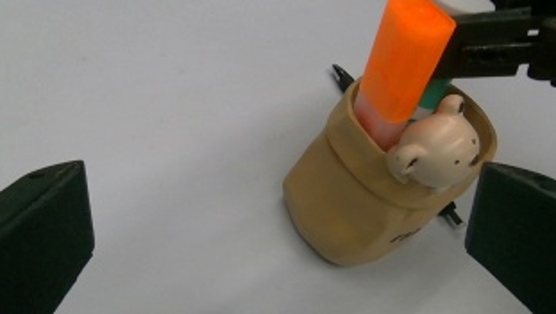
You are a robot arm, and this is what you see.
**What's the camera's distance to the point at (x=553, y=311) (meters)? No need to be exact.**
0.07 m

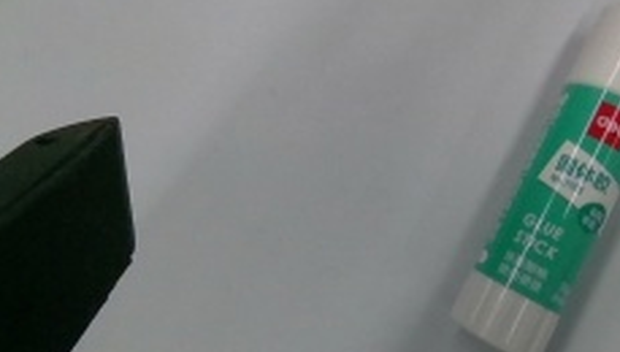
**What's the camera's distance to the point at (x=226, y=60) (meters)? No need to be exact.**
0.21 m

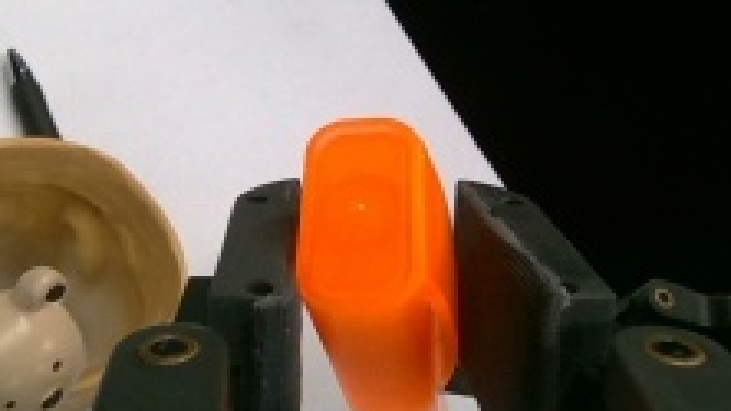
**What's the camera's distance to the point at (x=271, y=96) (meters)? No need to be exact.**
0.38 m

